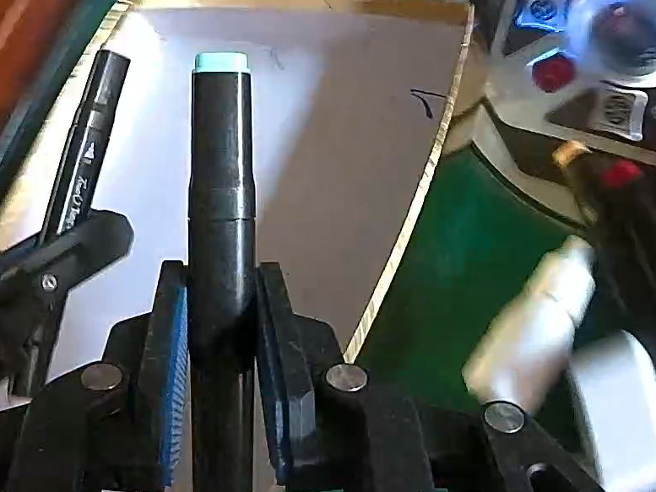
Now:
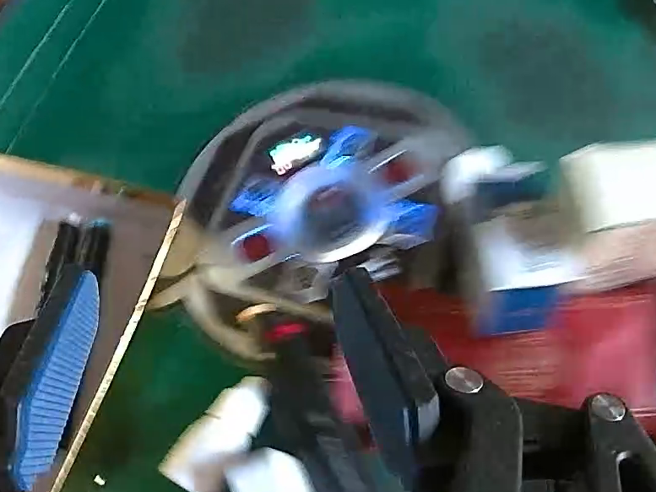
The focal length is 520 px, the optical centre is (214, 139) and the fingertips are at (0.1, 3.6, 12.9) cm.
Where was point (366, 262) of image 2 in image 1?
out of view
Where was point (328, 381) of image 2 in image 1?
out of view
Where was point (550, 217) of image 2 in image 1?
out of view
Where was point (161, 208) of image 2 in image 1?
[449, 20]
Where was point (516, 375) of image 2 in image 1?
out of view
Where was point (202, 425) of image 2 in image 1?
[522, 305]
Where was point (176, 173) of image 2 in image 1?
out of view
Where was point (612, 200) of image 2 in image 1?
out of view
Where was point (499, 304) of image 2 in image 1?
out of view
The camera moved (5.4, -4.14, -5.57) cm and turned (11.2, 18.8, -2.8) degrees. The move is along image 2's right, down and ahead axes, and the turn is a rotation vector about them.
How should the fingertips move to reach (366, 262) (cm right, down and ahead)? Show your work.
Match in image 1: out of view, so can't triangulate
Depth by eye ~ 25.6 cm
Right of the camera ~ 7.9 cm
Down from the camera ~ 6.3 cm
Offset = (right, down, depth) - fingertips = (7.9, 6.3, 25.6) - (0.1, 3.6, 12.9) = (7.8, 2.7, 12.7) cm
Between the fingers? no
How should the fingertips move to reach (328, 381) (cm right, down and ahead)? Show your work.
Match in image 1: out of view, so can't triangulate
Depth by eye ~ 21.0 cm
Right of the camera ~ 5.1 cm
Down from the camera ~ 10.8 cm
Offset = (right, down, depth) - fingertips = (5.1, 10.8, 21.0) - (0.1, 3.6, 12.9) = (5.0, 7.2, 8.1) cm
Between the fingers? no
